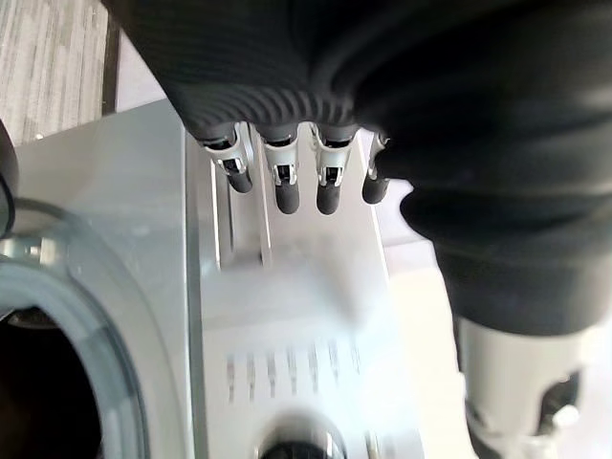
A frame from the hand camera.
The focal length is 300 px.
1. Order pixel (67, 114) and pixel (338, 120) by distance to the camera: which is closest?
Pixel (338, 120).
2. Range to pixel (550, 30)?
Approx. 0.042 m.
3. In this picture, how far from the camera is pixel (227, 379)?
Approx. 0.226 m.
4. How much distance separates the camera from pixel (550, 58)?
Approx. 0.044 m.
